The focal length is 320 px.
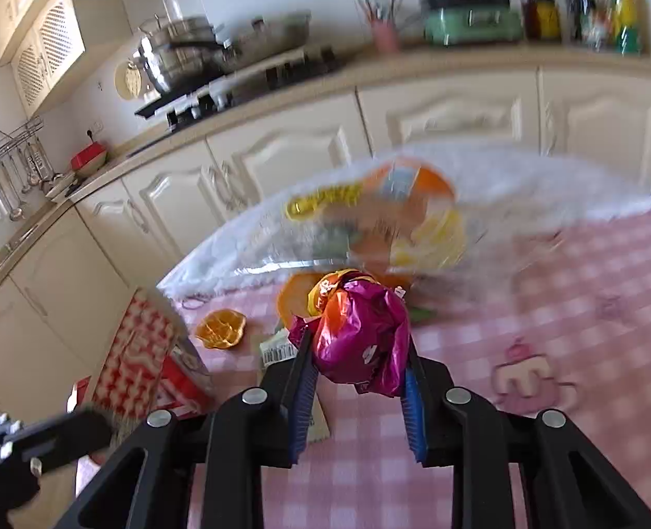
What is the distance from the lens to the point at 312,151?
735mm

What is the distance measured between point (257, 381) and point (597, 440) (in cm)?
19.7

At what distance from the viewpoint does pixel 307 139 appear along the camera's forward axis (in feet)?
2.342

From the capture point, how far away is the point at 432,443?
62mm

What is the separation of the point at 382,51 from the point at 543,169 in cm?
84.6

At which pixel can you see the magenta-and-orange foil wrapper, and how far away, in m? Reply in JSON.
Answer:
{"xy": [361, 333], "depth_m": 0.097}

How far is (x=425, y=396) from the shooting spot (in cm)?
7.6

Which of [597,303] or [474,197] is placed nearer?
[597,303]

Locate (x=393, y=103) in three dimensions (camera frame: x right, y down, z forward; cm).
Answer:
(14.0, -34.5, 61.5)

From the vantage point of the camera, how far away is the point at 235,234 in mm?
353

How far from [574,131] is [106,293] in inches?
69.22

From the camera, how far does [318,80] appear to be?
630mm

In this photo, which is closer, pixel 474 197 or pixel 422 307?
pixel 422 307

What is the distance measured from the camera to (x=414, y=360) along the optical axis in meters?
0.092

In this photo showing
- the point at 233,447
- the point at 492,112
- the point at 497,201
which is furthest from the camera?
the point at 492,112

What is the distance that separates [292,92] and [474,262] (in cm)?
60.0

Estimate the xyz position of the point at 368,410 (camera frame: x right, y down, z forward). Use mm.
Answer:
(21, 77, 156)

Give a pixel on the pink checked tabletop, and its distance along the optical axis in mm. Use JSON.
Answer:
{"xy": [587, 352], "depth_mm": 127}

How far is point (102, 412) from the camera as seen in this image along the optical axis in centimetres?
9.4
